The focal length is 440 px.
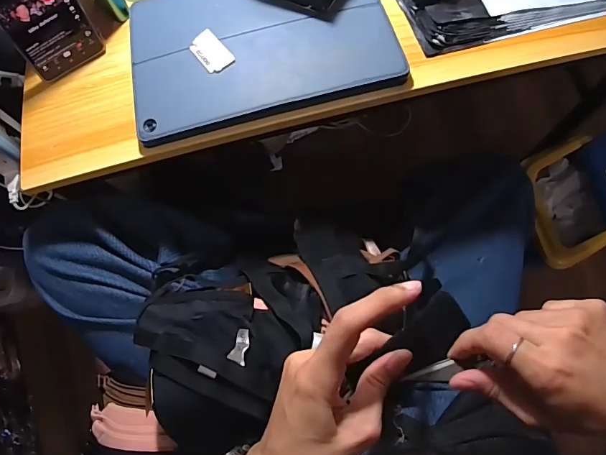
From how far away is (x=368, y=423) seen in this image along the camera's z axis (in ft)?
0.739

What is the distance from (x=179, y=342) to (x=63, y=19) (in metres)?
0.302

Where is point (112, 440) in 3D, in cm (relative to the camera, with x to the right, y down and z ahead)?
(-17.9, 21.3, 36.2)

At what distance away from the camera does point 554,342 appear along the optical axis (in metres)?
0.202

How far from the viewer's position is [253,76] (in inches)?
13.84

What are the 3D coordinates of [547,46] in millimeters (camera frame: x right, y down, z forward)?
(249, -172, 367)

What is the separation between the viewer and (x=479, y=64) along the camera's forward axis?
362mm

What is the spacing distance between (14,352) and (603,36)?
1445 millimetres

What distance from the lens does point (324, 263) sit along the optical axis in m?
0.396

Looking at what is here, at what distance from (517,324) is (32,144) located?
42.7 cm

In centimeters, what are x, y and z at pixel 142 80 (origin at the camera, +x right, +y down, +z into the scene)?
(-14.5, -12.7, 36.0)

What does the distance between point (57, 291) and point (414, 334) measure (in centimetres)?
36.3

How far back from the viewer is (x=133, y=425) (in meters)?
0.366

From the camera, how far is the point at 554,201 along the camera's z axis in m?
0.714

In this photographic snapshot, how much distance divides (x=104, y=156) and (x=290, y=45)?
192 mm

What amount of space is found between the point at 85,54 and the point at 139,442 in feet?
1.230

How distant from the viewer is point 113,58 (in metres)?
0.381

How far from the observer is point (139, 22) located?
1.240 feet
